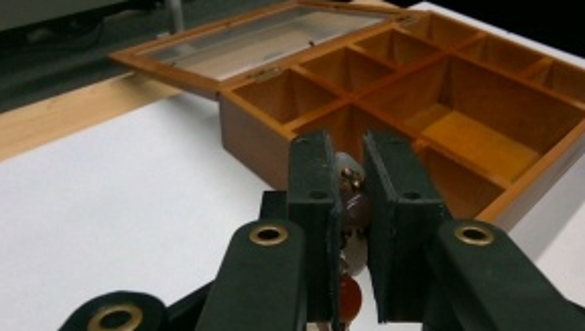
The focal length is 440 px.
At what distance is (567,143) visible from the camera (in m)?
0.277

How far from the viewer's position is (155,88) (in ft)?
1.477

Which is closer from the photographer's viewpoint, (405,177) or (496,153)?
(405,177)

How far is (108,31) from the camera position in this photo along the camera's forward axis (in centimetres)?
222.0

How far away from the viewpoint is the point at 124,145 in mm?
350

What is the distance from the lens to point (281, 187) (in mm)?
300

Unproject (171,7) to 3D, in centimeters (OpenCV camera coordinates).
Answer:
(-50.3, -66.1, 190.7)

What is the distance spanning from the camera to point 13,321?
230 mm

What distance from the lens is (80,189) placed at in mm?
309

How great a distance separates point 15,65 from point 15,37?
20.3 centimetres

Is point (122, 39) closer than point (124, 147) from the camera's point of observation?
No

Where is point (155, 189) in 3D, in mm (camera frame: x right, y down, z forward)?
(-95, 17, 310)

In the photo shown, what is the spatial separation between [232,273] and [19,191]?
0.982ft

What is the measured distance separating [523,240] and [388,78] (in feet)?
0.491

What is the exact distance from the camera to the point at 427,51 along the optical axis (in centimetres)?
39.2

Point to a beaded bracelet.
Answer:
(348, 301)

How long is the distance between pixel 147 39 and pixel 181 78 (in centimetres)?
197.3

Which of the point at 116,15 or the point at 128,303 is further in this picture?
the point at 116,15
